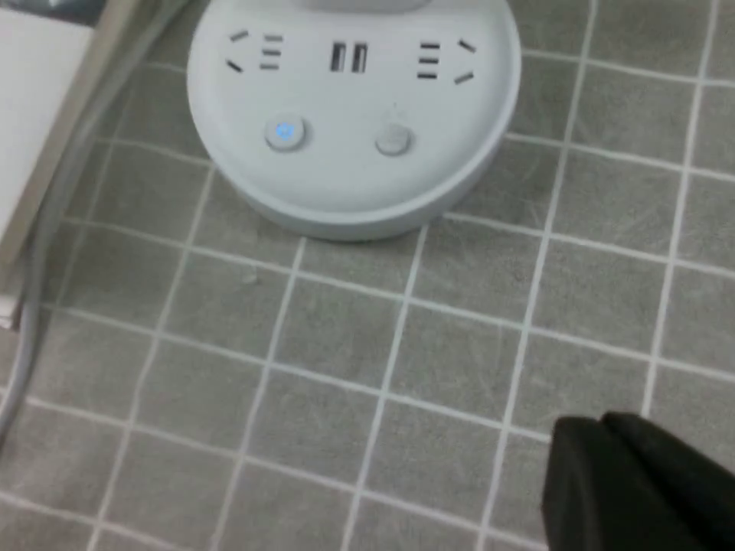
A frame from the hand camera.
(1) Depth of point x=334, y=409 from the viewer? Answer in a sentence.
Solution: In camera coordinates, point x=334, y=409 has a depth of 27.3 cm.
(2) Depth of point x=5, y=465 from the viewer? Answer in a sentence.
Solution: In camera coordinates, point x=5, y=465 has a depth of 27.4 cm.
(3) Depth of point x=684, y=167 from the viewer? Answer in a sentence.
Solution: In camera coordinates, point x=684, y=167 has a depth of 28.9 cm.
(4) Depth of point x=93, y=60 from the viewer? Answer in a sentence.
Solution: In camera coordinates, point x=93, y=60 has a depth of 28.5 cm.
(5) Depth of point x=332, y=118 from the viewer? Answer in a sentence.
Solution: In camera coordinates, point x=332, y=118 has a depth of 27.1 cm.
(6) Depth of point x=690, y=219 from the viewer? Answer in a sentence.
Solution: In camera coordinates, point x=690, y=219 has a depth of 28.3 cm.
